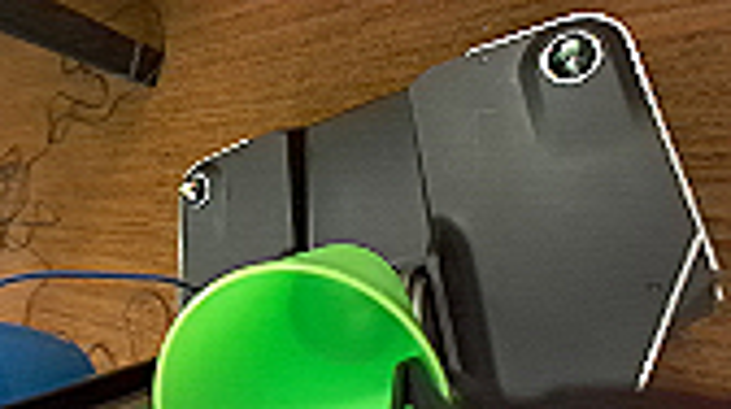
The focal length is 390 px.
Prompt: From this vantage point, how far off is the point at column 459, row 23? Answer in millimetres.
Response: Its depth is about 664 millimetres.

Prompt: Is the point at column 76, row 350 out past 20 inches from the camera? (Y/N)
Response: N

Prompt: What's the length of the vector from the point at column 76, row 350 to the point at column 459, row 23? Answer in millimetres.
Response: Around 670 millimetres.

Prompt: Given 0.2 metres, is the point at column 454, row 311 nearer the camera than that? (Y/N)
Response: N

